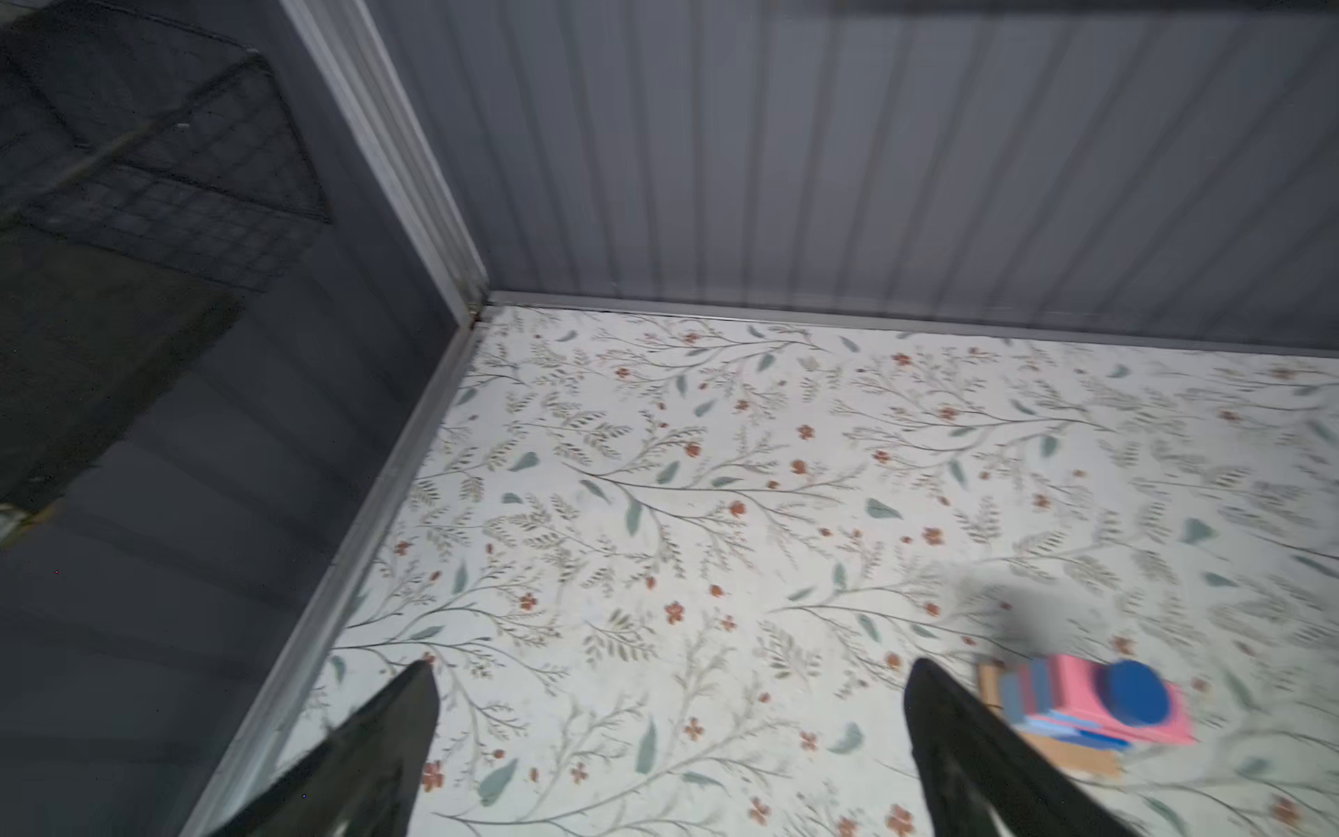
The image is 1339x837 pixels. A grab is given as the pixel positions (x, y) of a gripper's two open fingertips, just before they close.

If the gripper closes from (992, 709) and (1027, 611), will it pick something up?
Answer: No

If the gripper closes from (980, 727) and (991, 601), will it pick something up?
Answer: No

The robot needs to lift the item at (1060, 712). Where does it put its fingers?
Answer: [[1100, 643], [1125, 768]]

